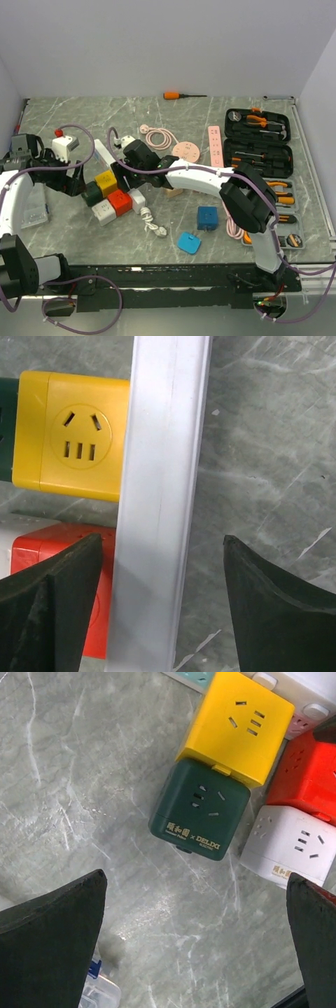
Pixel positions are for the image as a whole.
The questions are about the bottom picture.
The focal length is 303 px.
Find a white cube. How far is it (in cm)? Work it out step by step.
Pixel: (294, 844)
Edges: (251, 831), (330, 866)
Size in the image = sqrt((330 - 251)^2 + (866 - 831)^2) = 86 px
Actual size ≈ 6.9 cm
Depth = focal length * actual size / size in the image = 303 * 6.9 / 86 = 24.3 cm
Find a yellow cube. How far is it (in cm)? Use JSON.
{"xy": [236, 727], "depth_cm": 19.4}
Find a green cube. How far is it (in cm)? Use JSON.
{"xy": [199, 808], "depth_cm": 20.5}
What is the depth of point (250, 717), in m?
0.195
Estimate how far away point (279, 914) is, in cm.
30.1
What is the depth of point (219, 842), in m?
0.212
